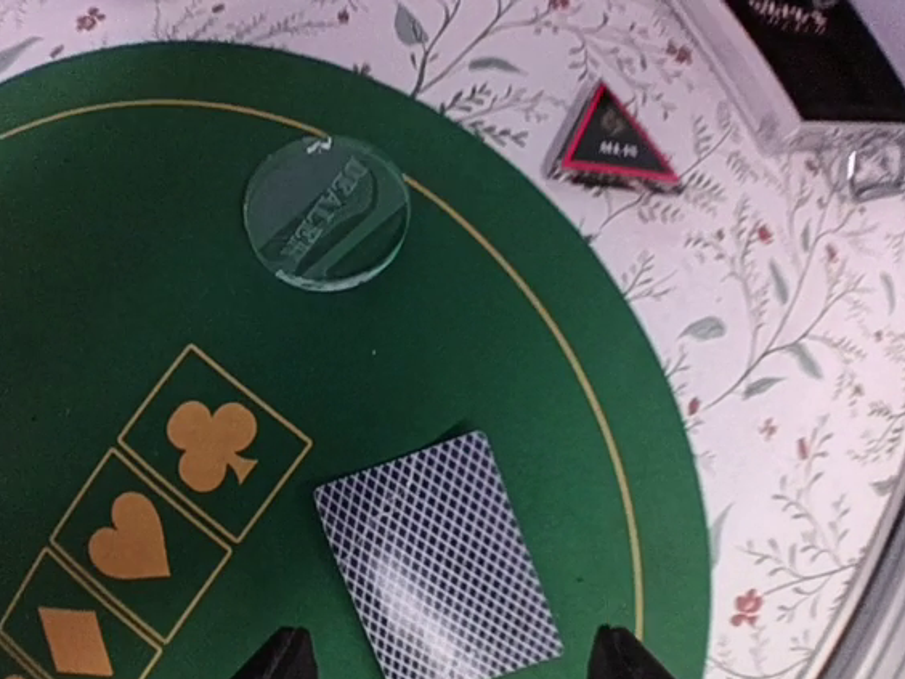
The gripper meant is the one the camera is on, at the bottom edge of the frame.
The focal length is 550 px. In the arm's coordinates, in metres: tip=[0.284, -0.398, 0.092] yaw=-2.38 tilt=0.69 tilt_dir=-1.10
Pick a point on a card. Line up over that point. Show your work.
Card: pixel (437, 570)
Spot straight below the gripper: (397, 585)
Gap right in the image: about 0.013 m
Gap up in the image: about 0.004 m
Image right, in the arm's axes = (cos(yaw), sin(yaw)) = (cos(-2.38), sin(-2.38)) = (-0.724, -0.690)
Image up, in the arm's axes = (-sin(yaw), cos(yaw)) = (0.690, -0.724)
Move = gap right * image right + gap up * image up = 0.013 * (-0.724, -0.690) + 0.004 * (0.690, -0.724) = (-0.007, -0.012) m
Goal = tip + move = (0.284, -0.398) + (-0.007, -0.012) = (0.277, -0.410) m
Distance to move = sqrt((-0.007)^2 + (-0.012)^2) = 0.014 m
Lined up already (within 0.02 m)? 0.014 < 0.02, so yes
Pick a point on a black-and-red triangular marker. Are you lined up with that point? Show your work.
Black-and-red triangular marker: pixel (612, 137)
Spot straight below the gripper: (397, 585)
Gap right in the image: about 0.089 m
Gap up in the image: about 0.179 m
Image right, in the arm's axes = (cos(yaw), sin(yaw)) = (cos(-2.38), sin(-2.38)) = (-0.724, -0.690)
Image up, in the arm's axes = (-sin(yaw), cos(yaw)) = (0.690, -0.724)
Move = gap right * image right + gap up * image up = 0.089 * (-0.724, -0.690) + 0.179 * (0.690, -0.724) = (0.059, -0.191) m
Goal = tip + move = (0.284, -0.398) + (0.059, -0.191) = (0.343, -0.589) m
Distance to move = sqrt(0.059^2 + (-0.191)^2) = 0.200 m
Lined up (within 0.02 m)? 0.200 >= 0.02, so no
